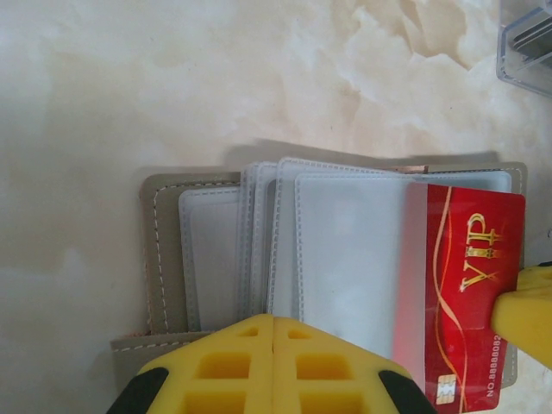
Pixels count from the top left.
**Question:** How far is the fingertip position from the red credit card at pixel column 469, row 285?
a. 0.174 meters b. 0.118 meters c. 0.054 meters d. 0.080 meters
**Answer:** d. 0.080 meters

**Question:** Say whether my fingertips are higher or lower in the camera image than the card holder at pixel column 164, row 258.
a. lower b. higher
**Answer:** a. lower

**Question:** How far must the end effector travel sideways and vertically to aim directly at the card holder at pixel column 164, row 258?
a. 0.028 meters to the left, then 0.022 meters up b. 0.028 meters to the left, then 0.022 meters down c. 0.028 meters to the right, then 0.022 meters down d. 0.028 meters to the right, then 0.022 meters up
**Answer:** a. 0.028 meters to the left, then 0.022 meters up

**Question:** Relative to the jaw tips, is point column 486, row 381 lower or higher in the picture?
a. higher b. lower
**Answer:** b. lower

